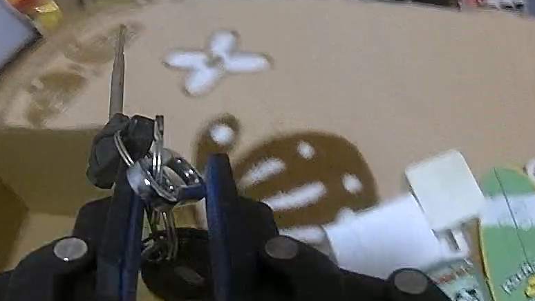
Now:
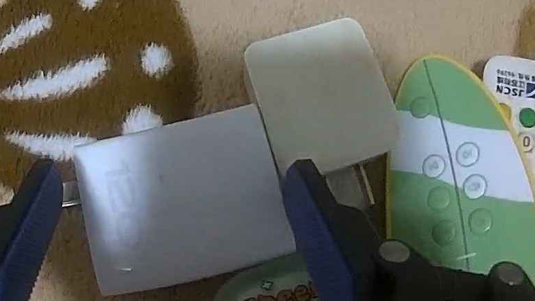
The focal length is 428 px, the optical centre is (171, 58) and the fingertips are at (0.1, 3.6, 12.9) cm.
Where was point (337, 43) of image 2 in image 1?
[449, 163]
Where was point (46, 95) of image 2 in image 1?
[286, 205]
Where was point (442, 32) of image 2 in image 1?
[503, 152]
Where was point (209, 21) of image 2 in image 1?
[377, 160]
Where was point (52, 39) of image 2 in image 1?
[285, 174]
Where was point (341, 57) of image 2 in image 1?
[453, 168]
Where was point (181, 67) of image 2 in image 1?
[366, 186]
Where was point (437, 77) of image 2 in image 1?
[501, 175]
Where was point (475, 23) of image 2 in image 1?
[523, 142]
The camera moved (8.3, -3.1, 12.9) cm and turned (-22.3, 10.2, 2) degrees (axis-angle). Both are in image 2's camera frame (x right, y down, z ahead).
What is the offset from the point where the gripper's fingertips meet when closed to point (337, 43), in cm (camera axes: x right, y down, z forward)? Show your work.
Match in image 1: (449, 163)
Lens distortion: too large to triangulate
Estimated depth ~ 13.8 cm
Right of the camera ~ 5.7 cm
Down from the camera ~ -0.5 cm
Offset = (right, down, depth) - fingertips = (5.7, -0.5, 13.8) - (0.1, 3.6, 12.9) = (5.6, -4.1, 0.9) cm
Would the fingertips close on that exact spot? no
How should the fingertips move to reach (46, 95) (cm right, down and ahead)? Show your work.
Match in image 1: (286, 205)
Lens distortion: too large to triangulate
Estimated depth ~ 17.5 cm
Right of the camera ~ -5.3 cm
Down from the camera ~ 1.6 cm
Offset = (right, down, depth) - fingertips = (-5.3, 1.6, 17.5) - (0.1, 3.6, 12.9) = (-5.4, -2.0, 4.6) cm
Would the fingertips close on that exact spot? no
